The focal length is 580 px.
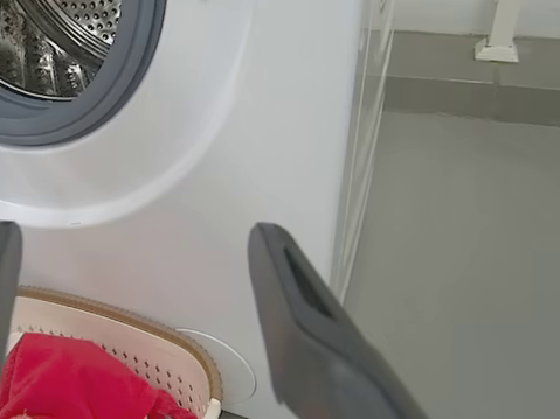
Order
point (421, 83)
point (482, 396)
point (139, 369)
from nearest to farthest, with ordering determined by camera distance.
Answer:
point (139, 369), point (482, 396), point (421, 83)

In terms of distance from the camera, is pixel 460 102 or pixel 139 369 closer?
pixel 139 369

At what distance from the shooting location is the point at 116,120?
43.4 cm

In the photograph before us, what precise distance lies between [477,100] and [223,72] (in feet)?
2.587

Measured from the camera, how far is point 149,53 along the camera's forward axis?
393mm

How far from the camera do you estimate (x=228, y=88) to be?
0.388 meters

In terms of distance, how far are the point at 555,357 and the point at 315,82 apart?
0.486 meters

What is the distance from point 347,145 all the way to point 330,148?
0.036ft

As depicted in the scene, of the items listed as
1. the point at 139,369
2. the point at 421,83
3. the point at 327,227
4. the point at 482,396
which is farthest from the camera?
the point at 421,83

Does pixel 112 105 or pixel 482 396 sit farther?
pixel 482 396

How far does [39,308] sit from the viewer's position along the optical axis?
21.13 inches

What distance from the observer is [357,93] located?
37.2 cm

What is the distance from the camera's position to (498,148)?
1.038 metres

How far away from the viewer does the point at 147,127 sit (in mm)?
430

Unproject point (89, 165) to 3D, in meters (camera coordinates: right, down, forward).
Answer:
(-0.159, -0.036, 0.465)

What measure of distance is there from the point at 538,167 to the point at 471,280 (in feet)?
1.001

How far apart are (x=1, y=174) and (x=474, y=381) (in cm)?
51.8

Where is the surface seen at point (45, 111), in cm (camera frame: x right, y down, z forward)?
(-20.6, -8.6, 47.5)

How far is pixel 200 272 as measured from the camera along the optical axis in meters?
0.478

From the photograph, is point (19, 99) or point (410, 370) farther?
point (410, 370)

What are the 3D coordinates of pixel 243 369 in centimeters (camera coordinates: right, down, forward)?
(-3.4, 14.1, 53.2)

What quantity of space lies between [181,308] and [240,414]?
0.135 meters

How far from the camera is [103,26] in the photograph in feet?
2.310
